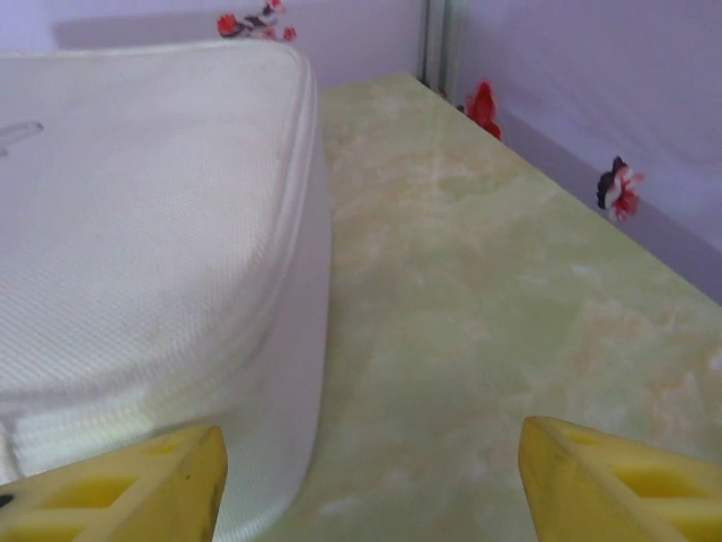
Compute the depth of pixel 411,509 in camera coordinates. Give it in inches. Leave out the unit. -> 6.1
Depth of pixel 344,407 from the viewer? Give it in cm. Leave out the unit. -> 18.3
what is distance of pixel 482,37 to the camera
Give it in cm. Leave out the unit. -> 40.9
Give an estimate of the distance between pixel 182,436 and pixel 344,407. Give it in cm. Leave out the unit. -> 10.6
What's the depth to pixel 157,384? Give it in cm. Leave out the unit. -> 9.1
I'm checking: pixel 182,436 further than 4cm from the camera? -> Yes.
